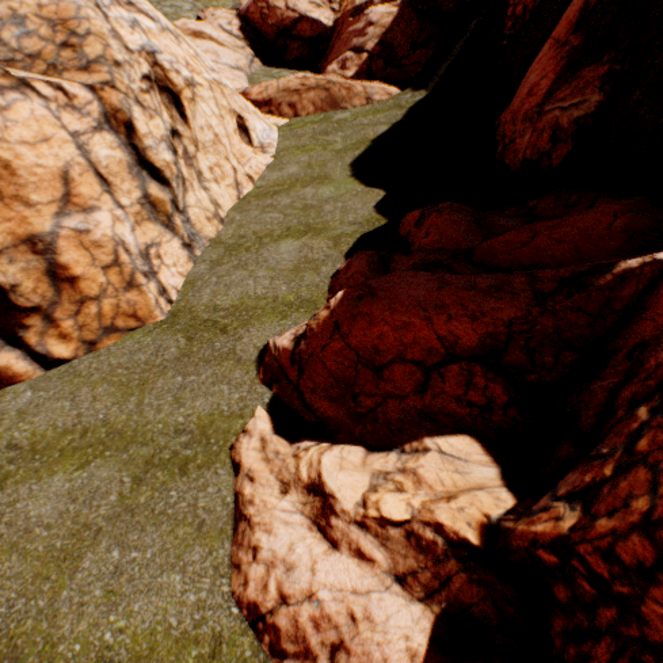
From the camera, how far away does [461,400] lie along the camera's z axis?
21.0 ft

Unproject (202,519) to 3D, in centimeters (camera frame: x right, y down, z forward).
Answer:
(-176, 259, 613)

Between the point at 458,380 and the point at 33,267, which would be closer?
the point at 458,380

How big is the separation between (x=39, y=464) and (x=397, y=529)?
5.94 meters

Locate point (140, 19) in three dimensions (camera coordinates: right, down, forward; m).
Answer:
(-5.01, -8.22, 11.33)

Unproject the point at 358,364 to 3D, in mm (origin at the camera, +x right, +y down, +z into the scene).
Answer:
(449, 510, 6966)

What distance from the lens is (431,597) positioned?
4.74 meters

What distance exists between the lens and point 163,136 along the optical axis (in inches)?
420

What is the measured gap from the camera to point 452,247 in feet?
28.5

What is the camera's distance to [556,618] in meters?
3.75

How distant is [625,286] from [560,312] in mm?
811

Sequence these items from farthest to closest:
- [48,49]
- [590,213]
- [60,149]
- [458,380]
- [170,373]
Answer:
1. [48,49]
2. [60,149]
3. [170,373]
4. [590,213]
5. [458,380]

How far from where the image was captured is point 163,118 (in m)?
11.0

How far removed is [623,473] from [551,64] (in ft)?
34.5

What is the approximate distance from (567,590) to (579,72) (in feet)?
34.7

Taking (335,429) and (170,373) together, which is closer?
(335,429)

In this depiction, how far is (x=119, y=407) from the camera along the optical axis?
7.94m

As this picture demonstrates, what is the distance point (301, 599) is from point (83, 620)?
2727 millimetres

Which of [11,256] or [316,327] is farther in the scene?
[11,256]

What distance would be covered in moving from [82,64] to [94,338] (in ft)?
20.4

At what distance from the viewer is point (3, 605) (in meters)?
5.74

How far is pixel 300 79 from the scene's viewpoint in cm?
1941

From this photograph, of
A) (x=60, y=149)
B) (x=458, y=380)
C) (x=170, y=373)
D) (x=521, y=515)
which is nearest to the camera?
(x=521, y=515)
